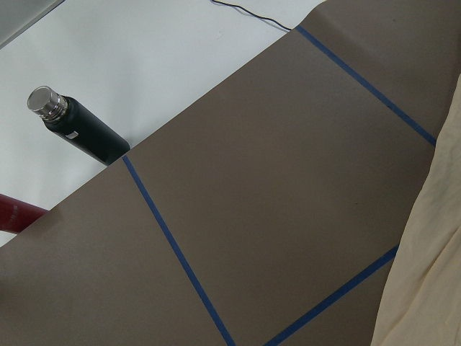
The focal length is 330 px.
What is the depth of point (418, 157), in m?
0.484
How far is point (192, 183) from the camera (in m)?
0.565
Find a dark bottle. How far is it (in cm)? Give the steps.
Pixel: (66, 118)
Edge pixels: (67, 141), (87, 110)
Apparent span = √((87 − 67)² + (141 − 110)²) = 37 px
Actual span ≈ 6.6 cm
Depth = focal length × actual span ÷ apparent span = 330 × 6.6 ÷ 37 = 58.9 cm
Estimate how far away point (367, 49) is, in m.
0.567
